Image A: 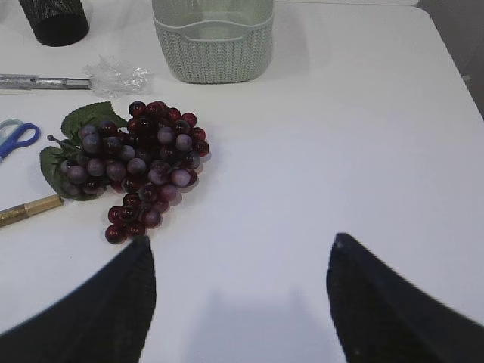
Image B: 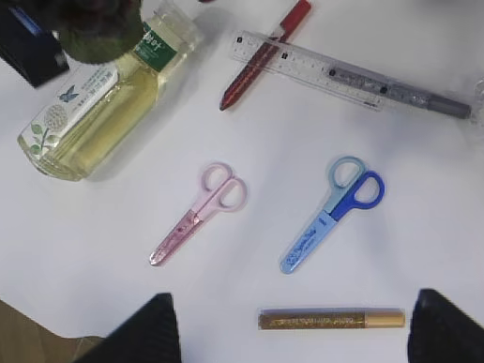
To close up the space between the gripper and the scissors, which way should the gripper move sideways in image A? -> Left.
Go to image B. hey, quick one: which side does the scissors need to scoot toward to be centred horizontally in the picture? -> Left.
